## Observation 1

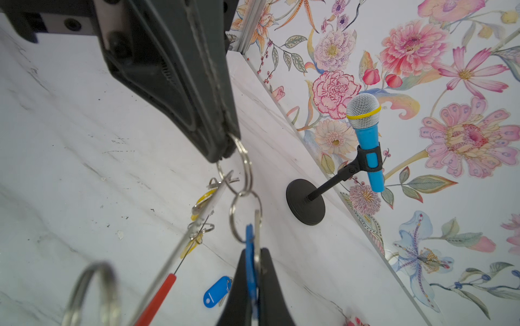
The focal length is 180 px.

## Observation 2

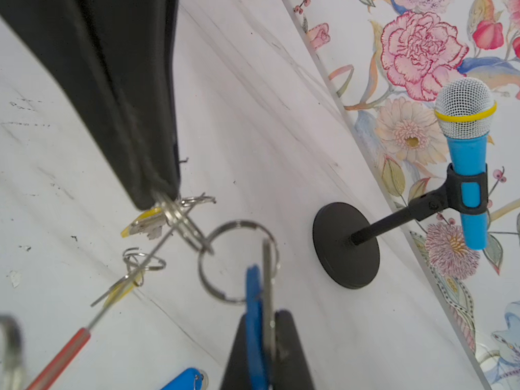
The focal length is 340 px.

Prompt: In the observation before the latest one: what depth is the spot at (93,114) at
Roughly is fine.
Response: 36 centimetres

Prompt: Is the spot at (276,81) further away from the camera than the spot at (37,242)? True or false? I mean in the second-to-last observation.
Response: True

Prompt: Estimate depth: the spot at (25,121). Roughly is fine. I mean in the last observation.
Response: 35 centimetres

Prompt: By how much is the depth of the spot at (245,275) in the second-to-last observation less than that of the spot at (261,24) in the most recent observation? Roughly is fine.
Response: 54 centimetres

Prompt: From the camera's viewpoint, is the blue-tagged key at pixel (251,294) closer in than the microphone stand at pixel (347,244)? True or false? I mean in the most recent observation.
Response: True

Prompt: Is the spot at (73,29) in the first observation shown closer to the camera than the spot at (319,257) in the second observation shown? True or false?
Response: True

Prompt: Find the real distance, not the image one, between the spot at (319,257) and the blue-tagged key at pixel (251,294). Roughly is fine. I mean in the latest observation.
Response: 41 centimetres

